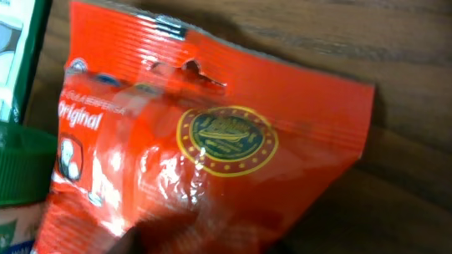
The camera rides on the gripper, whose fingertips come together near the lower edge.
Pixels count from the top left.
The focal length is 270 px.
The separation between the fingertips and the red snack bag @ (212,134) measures 4 cm.
